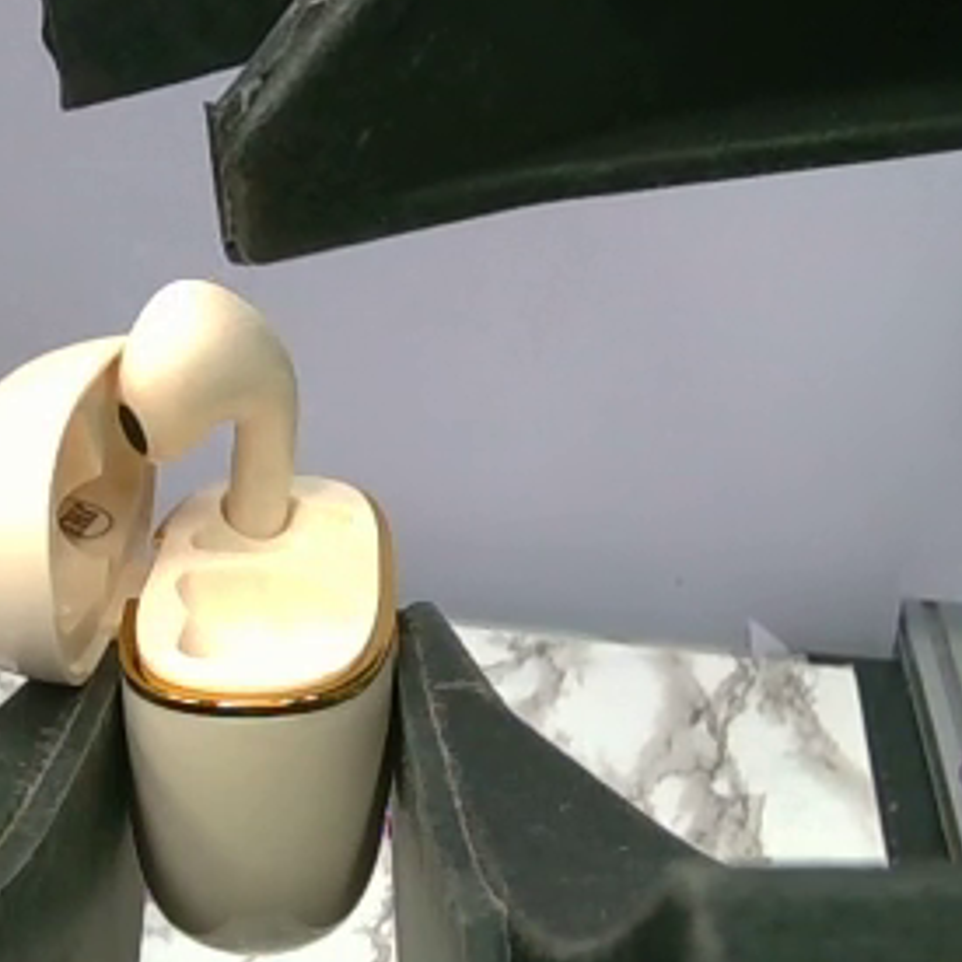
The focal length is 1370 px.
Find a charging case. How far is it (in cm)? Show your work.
Pixel: (257, 641)
Edge pixels: (14, 372), (377, 852)
Size in pixels = sqrt((377 - 14)^2 + (852 - 372)^2) = 602 px
Actual size ≈ 5.0 cm
Depth = focal length * actual size / size in pixels = 1370 * 5.0 / 602 = 11.4 cm
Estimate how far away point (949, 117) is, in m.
0.129
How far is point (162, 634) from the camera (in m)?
0.113
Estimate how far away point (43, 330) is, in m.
0.791
